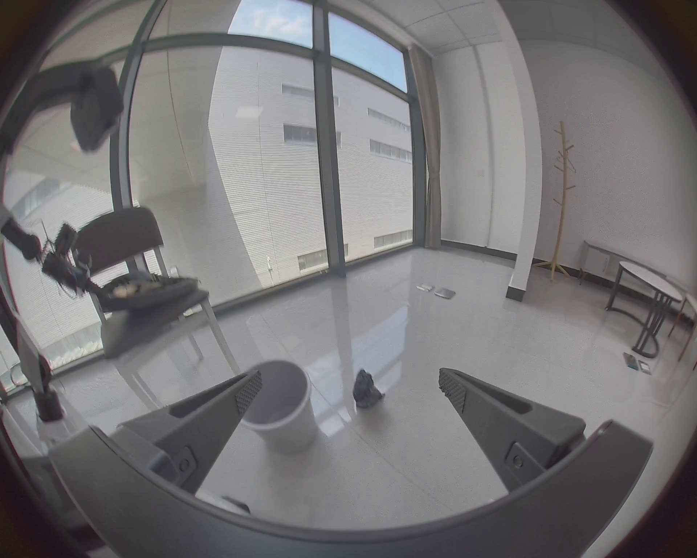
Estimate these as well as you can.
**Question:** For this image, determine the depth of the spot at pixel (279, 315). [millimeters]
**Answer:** 1160 mm.

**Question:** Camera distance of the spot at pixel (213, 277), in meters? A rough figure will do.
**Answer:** 1.14 m.

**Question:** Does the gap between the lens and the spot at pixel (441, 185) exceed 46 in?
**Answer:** Yes.

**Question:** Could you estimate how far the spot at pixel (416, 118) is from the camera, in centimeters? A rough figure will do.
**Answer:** 191 cm.

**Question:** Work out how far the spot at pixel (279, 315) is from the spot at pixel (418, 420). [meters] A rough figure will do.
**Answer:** 0.97 m.

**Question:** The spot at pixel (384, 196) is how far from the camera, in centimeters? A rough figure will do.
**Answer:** 203 cm.

